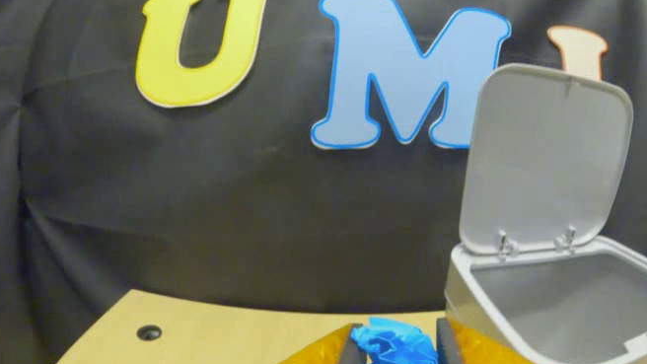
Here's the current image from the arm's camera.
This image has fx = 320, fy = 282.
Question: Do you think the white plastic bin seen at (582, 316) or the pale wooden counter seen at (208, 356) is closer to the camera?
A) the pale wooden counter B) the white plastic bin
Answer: B) the white plastic bin

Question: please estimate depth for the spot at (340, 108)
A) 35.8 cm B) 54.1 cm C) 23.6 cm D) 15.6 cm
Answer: B) 54.1 cm

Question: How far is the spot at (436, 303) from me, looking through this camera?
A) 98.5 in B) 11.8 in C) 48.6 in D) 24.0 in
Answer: D) 24.0 in

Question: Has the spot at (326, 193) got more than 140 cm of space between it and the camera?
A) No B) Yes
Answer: A) No

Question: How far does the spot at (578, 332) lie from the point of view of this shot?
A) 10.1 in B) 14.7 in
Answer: A) 10.1 in

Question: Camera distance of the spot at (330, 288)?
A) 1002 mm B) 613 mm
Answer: B) 613 mm

